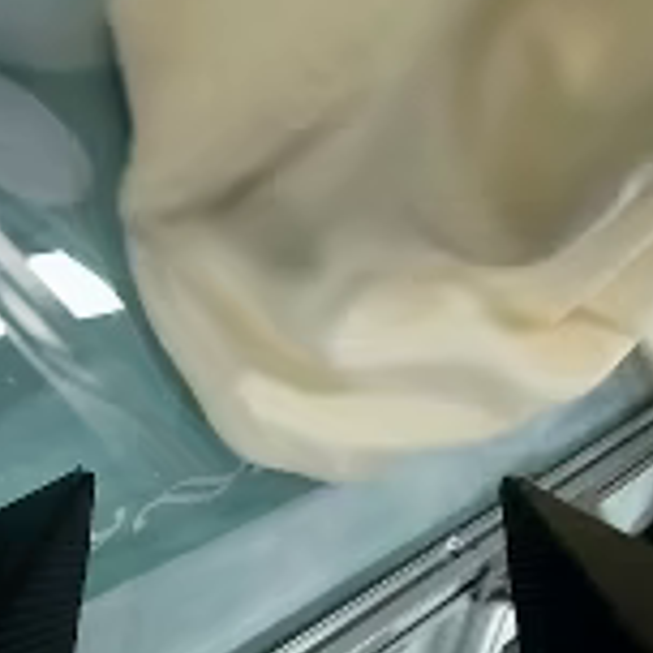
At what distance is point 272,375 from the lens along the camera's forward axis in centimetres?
23.1

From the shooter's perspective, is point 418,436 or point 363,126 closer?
point 363,126

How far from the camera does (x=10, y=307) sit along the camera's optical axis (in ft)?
0.561

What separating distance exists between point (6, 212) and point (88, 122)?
1.9 cm

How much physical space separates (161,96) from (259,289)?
2.13 inches

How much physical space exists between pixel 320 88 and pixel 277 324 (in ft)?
0.171

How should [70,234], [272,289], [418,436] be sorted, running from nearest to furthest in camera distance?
1. [70,234]
2. [272,289]
3. [418,436]

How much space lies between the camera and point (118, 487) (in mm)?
214

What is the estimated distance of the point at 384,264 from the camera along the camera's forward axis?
24.5 centimetres

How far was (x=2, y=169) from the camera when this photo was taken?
0.517 ft

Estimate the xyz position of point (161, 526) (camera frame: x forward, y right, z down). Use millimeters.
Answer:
(231, -37, 45)

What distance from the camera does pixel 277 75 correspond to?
19.3 centimetres

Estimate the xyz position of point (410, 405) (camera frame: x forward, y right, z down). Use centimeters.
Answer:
(28.4, 2.3, 2.2)

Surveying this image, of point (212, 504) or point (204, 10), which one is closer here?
point (204, 10)

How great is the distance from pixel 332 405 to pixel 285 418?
1.7 cm

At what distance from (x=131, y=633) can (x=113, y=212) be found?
112 millimetres

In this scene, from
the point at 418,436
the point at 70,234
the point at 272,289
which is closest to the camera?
the point at 70,234

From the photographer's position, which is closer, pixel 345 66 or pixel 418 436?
pixel 345 66

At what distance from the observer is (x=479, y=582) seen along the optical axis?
402 mm

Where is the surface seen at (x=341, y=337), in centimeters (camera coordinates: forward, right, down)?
(24.1, 0.3, 0.3)

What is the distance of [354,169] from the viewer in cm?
22.3

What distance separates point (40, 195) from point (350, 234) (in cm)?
8.2

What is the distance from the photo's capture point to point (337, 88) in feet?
0.681
